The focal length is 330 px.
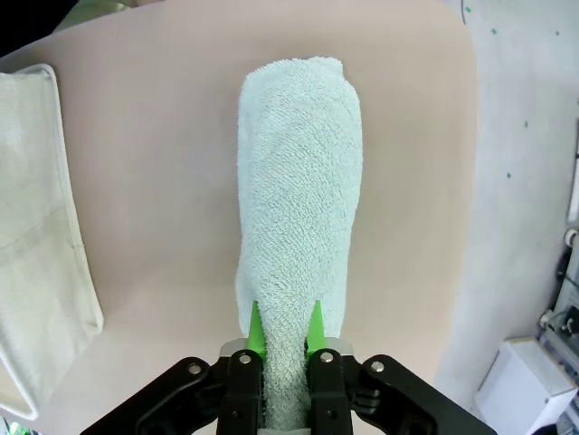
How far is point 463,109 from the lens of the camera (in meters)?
0.241

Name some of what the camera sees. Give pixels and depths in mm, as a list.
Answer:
- towel (298, 181): 151 mm

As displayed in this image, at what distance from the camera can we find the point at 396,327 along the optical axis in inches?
12.15

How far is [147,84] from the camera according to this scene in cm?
22.9

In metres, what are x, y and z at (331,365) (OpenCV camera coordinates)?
(0.013, 0.045, 0.099)

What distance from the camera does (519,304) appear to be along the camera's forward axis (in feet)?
4.750

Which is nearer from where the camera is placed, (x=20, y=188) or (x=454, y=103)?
(x=20, y=188)

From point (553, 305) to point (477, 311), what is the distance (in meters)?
0.614

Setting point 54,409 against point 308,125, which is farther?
point 54,409

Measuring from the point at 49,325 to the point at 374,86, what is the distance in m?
0.326

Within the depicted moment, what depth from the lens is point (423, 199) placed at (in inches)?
10.49

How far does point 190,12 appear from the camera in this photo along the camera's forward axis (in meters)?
0.211

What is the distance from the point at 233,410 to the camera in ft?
0.265

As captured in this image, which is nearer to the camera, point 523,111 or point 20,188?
point 20,188

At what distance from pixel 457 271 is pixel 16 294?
1.245ft

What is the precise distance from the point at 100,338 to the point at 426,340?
357 millimetres

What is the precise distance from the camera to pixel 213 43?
0.726ft

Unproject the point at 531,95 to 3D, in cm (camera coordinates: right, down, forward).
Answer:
(107.4, -57.4, 109.8)
